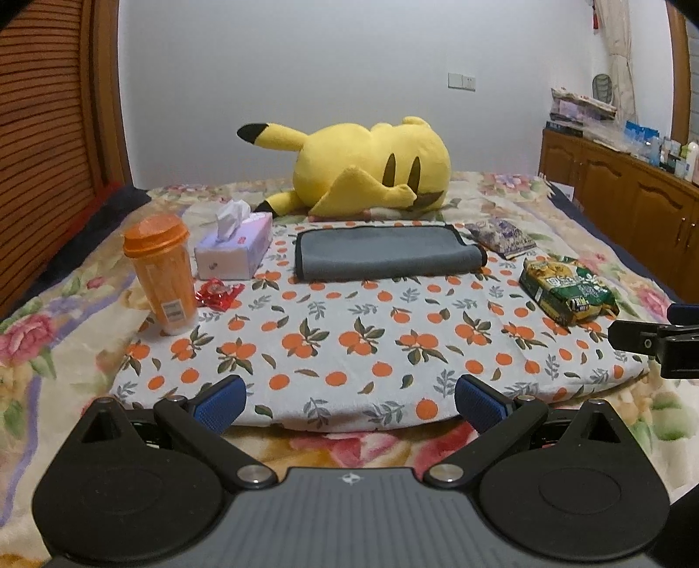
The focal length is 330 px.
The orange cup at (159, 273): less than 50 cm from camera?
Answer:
yep
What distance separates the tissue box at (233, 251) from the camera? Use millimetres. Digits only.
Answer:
457
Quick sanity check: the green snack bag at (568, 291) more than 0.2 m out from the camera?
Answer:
yep
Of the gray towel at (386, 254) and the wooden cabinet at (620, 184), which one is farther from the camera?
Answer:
wooden cabinet
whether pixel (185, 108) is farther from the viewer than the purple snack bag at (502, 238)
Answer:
yep
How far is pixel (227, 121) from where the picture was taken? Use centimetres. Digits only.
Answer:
151.3
